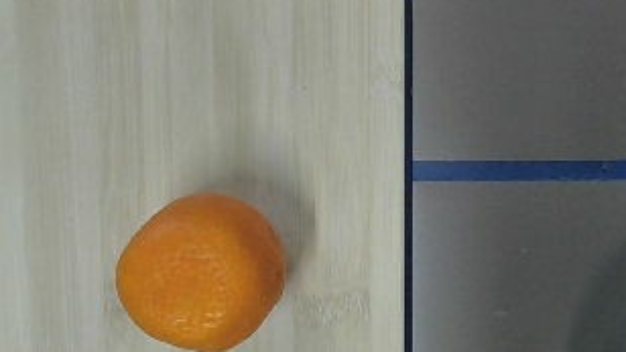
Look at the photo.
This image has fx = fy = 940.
Give me the depth of the orange.
Answer:
16.1 inches from the camera.
Would a 6 inches slot accommodate the orange widthwise?
Answer:
yes
